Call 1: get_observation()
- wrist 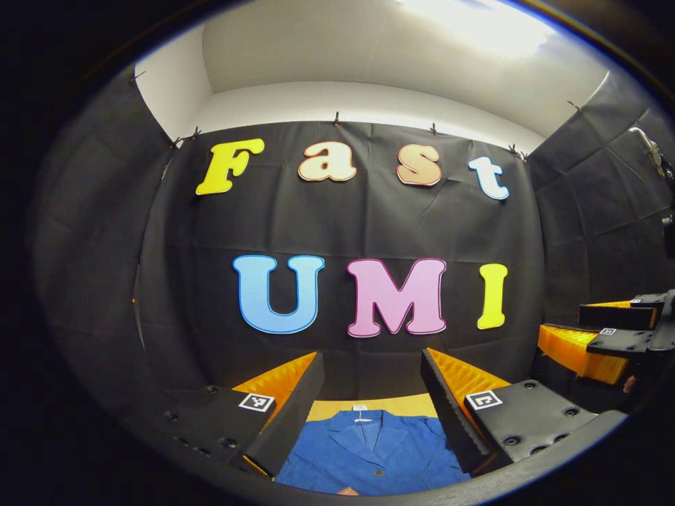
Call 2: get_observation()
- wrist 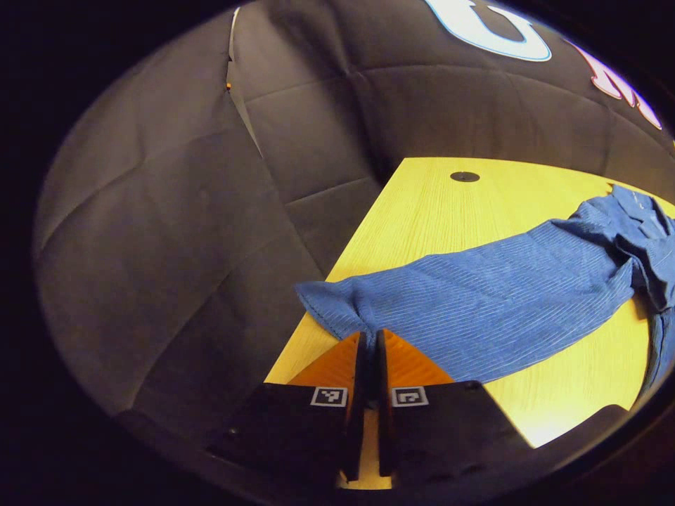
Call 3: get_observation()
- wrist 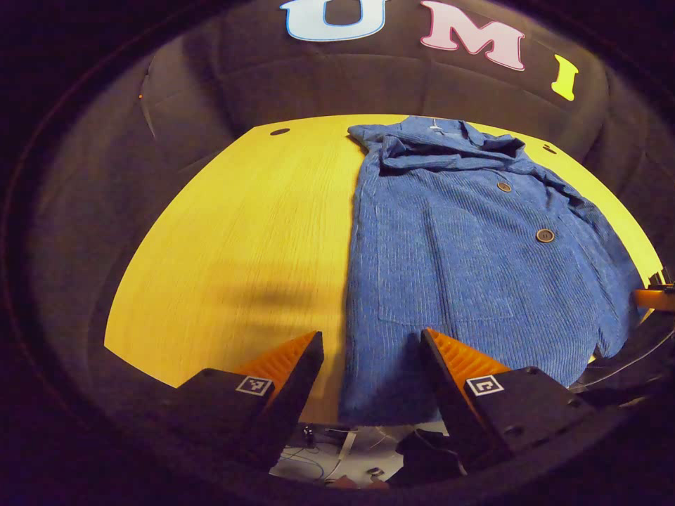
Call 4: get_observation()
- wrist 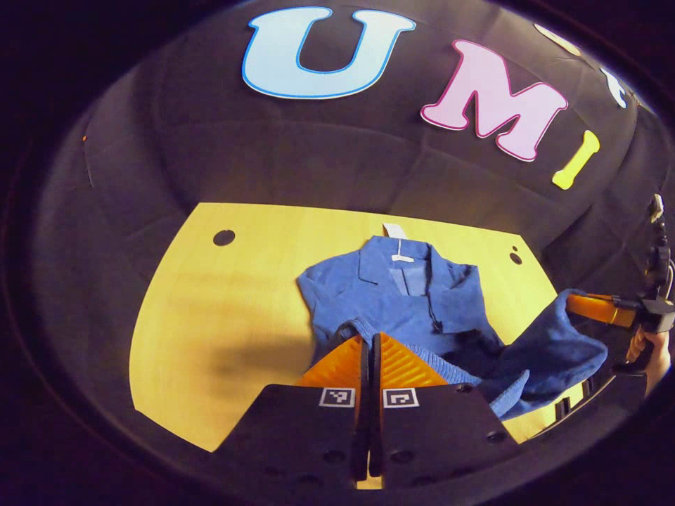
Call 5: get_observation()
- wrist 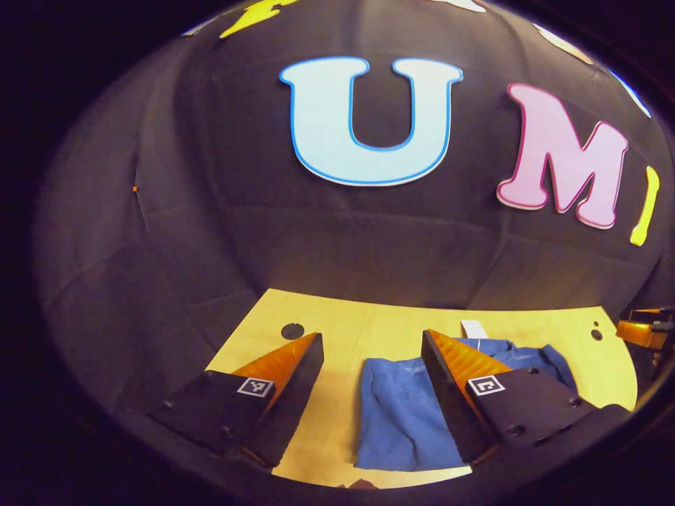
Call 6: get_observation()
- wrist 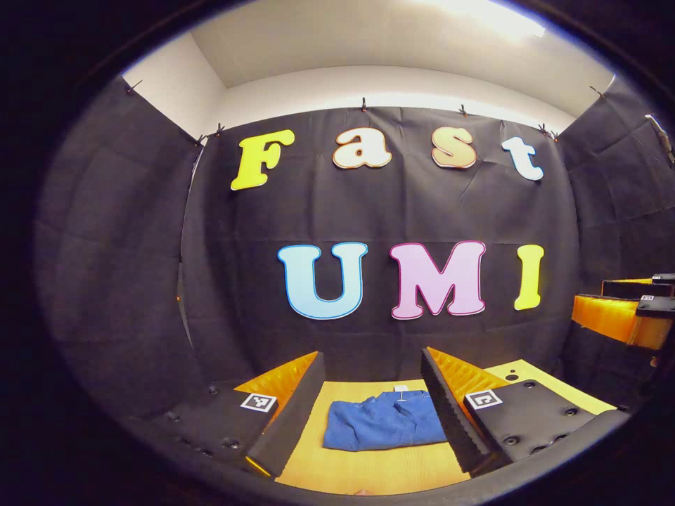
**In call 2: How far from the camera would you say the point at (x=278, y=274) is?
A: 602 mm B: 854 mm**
A

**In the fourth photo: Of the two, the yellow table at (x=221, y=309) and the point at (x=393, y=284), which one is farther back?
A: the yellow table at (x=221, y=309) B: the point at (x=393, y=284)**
B

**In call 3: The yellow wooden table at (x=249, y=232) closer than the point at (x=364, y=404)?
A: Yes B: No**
B

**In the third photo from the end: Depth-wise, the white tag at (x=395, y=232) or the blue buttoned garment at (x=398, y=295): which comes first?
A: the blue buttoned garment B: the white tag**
A

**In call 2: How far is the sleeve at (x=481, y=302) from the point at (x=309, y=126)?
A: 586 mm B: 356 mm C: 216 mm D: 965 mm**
A

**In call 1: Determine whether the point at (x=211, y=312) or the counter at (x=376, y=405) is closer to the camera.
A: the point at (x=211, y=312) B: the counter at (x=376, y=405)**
B

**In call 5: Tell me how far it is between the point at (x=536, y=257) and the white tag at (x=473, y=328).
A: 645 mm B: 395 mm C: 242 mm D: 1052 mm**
C

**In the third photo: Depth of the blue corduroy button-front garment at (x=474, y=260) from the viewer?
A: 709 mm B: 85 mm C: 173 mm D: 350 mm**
C

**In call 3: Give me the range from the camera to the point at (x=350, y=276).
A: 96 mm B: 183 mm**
B

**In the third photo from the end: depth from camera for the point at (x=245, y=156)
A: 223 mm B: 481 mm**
B

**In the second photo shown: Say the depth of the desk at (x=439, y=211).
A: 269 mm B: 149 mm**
A

